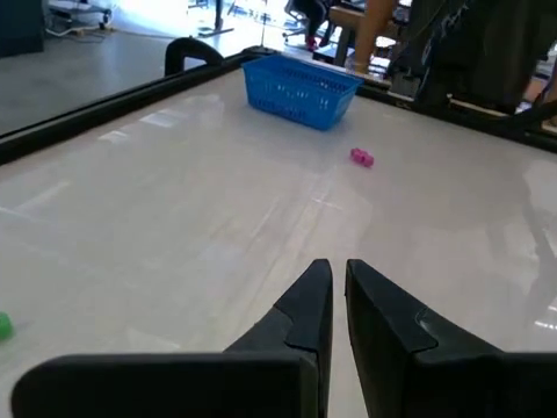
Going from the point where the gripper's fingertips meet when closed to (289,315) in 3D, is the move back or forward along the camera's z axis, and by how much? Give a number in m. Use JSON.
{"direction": "back", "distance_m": 0.037}

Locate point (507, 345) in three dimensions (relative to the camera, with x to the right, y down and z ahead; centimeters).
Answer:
(17.4, 10.4, 27.1)

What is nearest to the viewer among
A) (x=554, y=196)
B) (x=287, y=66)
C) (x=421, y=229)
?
(x=421, y=229)

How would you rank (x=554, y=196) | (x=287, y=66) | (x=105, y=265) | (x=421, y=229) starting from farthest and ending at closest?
(x=287, y=66) → (x=554, y=196) → (x=421, y=229) → (x=105, y=265)

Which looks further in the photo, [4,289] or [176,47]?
[176,47]

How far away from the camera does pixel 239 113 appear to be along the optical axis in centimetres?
58.6

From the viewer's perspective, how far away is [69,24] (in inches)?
146.44

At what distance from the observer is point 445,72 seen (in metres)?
0.687

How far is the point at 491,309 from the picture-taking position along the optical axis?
302mm

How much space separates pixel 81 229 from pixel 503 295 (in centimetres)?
36.3

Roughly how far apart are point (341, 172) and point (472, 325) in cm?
24.3

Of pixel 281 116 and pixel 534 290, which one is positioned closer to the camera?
pixel 534 290

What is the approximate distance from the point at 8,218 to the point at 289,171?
274 millimetres

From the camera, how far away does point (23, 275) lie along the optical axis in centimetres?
26.3

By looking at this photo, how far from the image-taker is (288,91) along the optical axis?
0.562m

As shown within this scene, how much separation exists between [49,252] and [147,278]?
0.076 meters

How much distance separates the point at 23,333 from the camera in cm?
22.7

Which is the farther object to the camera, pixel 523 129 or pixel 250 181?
pixel 523 129

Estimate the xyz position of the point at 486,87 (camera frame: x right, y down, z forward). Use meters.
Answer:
(0.409, -0.238, 0.709)

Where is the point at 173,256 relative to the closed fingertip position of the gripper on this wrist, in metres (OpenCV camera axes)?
(-0.100, 0.017, 0.193)

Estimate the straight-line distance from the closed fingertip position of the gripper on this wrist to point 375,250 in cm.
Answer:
25.0

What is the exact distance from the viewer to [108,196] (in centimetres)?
35.4

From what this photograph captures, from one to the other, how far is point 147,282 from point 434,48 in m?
0.620

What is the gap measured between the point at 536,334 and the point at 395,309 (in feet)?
0.962

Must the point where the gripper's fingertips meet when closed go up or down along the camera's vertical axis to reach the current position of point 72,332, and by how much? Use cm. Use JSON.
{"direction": "down", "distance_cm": 5.4}

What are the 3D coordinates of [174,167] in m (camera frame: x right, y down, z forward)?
(-0.113, -0.045, 0.418)

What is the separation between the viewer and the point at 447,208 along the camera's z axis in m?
0.436
